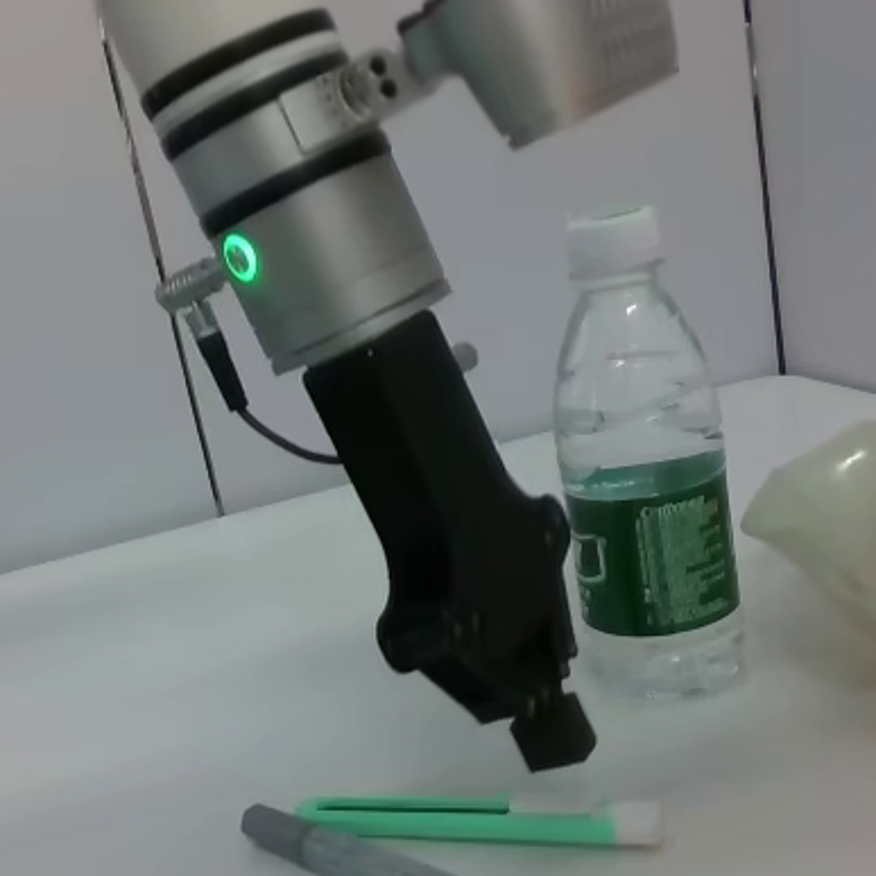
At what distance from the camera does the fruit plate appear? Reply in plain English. The estimated depth of the fruit plate from the camera is 56.9 centimetres.
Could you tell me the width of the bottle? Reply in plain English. In reality, the bottle is 5.8 centimetres wide.
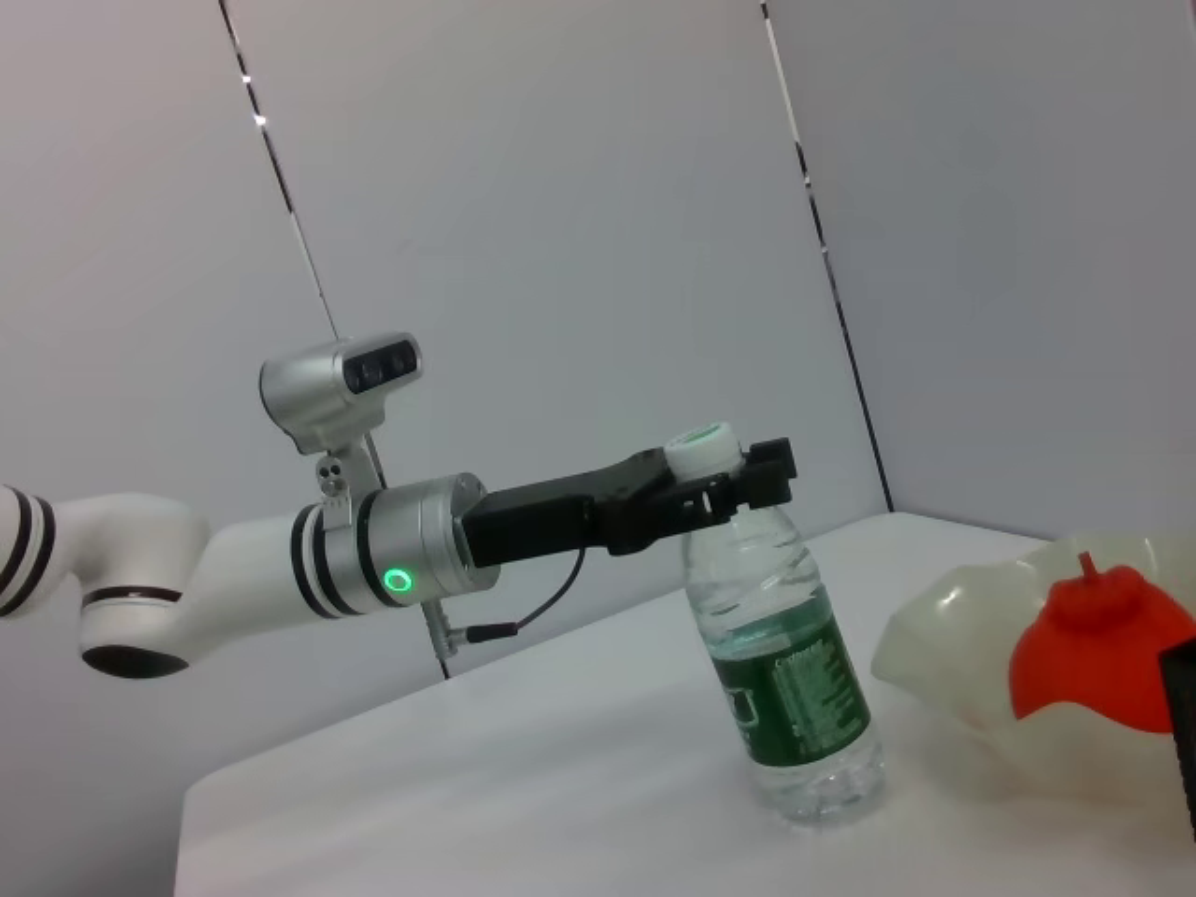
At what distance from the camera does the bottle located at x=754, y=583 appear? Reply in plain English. The estimated depth of the bottle located at x=754, y=583 from the camera is 49.1 centimetres.
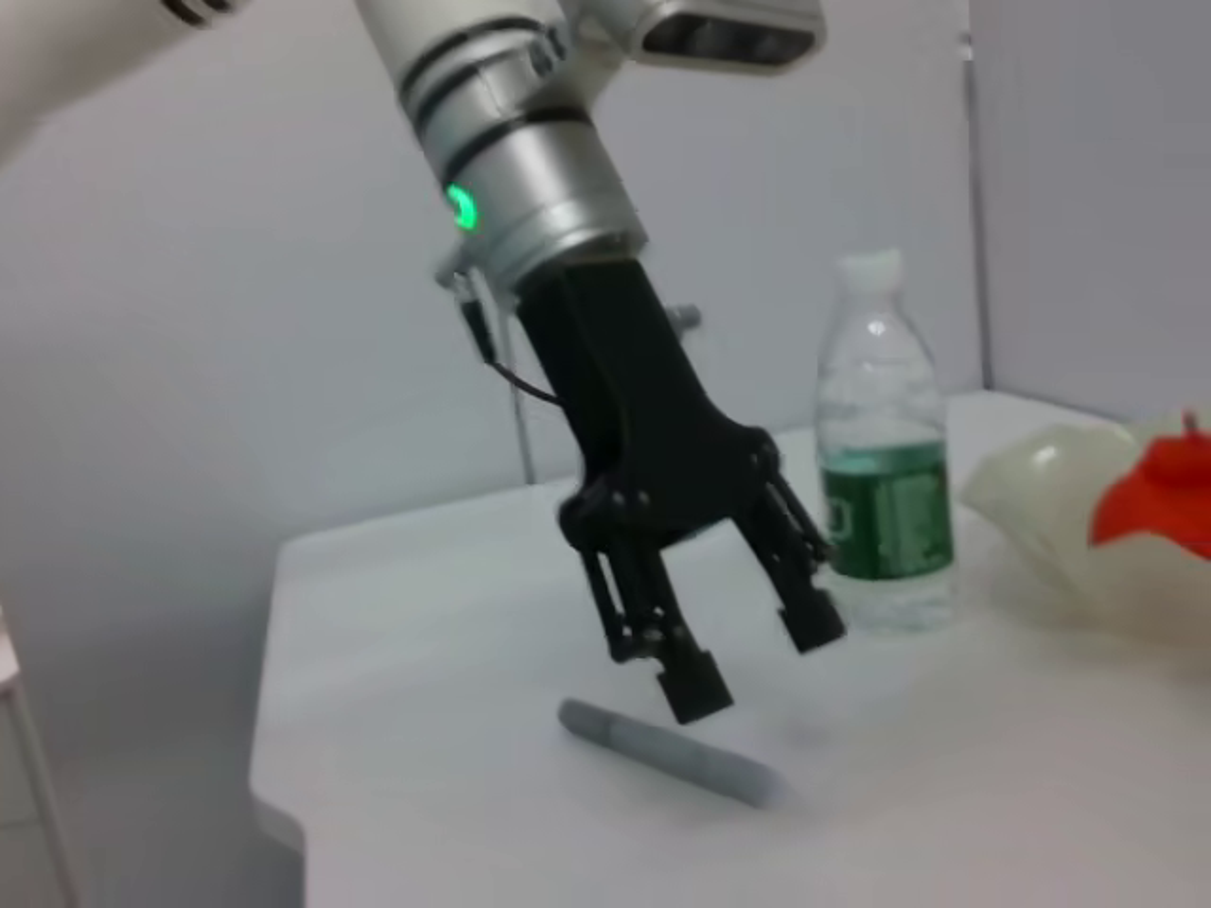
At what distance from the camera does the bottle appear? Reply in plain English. The estimated depth of the bottle from the camera is 51.4 centimetres.
